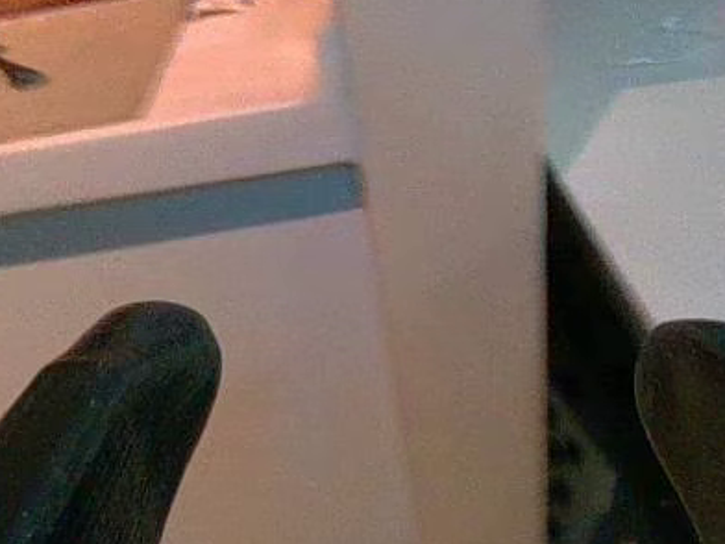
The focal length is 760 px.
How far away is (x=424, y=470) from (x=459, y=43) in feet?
0.937

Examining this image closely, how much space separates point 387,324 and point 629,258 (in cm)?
14.0

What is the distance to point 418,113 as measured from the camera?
0.357m

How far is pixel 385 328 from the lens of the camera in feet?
1.417

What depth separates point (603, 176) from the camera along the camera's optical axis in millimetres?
417

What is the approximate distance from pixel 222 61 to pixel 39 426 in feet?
1.282

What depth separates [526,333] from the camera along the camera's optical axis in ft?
1.409

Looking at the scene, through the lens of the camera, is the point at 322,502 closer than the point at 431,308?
No

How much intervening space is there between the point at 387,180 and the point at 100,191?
142 mm

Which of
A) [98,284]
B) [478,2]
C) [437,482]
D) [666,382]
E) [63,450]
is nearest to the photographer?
[63,450]

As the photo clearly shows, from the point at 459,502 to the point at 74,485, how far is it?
1.588 feet

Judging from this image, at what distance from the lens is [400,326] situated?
429mm

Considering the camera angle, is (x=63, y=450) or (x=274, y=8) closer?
(x=63, y=450)

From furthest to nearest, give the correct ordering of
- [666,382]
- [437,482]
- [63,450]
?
[437,482] → [666,382] → [63,450]

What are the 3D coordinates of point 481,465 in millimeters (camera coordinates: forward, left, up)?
(496, -79, -128)

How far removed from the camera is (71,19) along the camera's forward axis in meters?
0.578

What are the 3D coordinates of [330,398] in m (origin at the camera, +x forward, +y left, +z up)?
(0.464, 0.020, -0.078)

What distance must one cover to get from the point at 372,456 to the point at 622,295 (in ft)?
0.730

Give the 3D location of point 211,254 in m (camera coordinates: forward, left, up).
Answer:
(0.405, 0.081, 0.009)

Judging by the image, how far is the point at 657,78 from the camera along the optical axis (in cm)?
51.8

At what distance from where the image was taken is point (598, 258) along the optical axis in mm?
361

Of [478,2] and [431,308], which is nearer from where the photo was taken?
[478,2]

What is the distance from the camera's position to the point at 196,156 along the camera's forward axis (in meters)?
0.364
